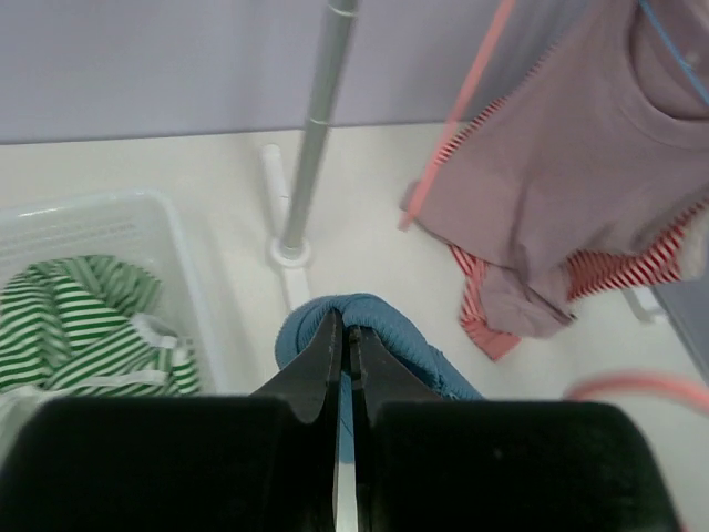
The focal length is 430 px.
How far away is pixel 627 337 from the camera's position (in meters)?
0.640

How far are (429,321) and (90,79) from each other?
538mm

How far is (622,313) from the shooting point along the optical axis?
2.163 feet

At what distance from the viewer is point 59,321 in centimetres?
41.7

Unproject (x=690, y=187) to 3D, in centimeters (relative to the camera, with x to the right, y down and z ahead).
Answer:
(31.6, -7.8, 40.3)

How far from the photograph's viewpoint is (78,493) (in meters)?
0.030

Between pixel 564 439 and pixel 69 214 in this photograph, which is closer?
pixel 564 439

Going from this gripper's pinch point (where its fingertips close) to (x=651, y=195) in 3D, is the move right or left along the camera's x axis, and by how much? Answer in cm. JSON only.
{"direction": "right", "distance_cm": 30.0}

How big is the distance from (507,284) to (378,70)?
369 millimetres

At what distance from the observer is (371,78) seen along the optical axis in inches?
25.79

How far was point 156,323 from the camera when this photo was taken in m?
0.464

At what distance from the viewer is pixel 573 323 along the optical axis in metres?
0.632

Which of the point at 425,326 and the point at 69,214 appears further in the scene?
the point at 425,326

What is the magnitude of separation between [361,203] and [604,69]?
0.351 meters

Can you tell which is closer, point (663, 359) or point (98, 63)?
point (98, 63)

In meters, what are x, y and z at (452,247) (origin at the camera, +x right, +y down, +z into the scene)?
(0.145, -0.034, 0.652)

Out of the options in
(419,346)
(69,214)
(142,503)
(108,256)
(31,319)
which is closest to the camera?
(142,503)

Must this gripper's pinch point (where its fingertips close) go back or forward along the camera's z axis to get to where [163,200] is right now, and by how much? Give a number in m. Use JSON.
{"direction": "forward", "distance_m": 0.333}

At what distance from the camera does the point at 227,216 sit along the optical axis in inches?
23.93

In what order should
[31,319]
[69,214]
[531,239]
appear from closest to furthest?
[31,319], [69,214], [531,239]

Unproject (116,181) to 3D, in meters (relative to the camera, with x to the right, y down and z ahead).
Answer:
(-0.336, -0.125, 0.602)

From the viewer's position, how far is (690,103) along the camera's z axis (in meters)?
0.412

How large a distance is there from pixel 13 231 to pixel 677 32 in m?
0.701

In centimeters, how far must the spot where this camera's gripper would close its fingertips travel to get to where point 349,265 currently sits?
45.9

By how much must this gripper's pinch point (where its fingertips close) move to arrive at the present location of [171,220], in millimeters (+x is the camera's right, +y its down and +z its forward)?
(-201, -74, 323)

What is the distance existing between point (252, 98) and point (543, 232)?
0.452 meters

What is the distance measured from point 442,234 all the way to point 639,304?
323mm
